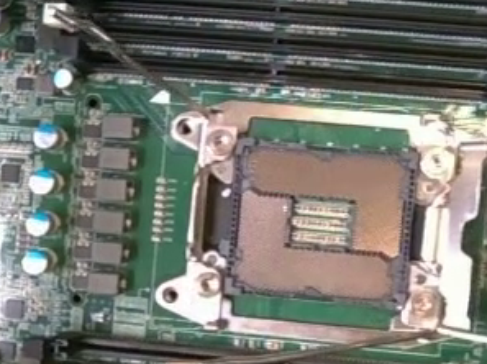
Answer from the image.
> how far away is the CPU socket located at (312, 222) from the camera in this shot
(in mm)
~213 millimetres
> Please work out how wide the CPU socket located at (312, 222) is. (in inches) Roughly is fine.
~2 inches
